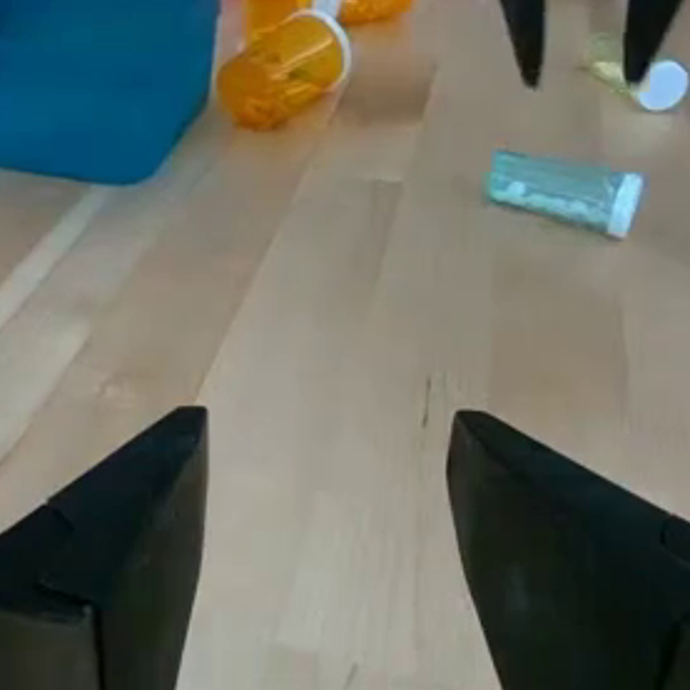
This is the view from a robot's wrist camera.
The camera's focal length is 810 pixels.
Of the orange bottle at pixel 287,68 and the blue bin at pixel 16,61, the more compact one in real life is the orange bottle.
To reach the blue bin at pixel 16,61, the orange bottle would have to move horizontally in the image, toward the left.
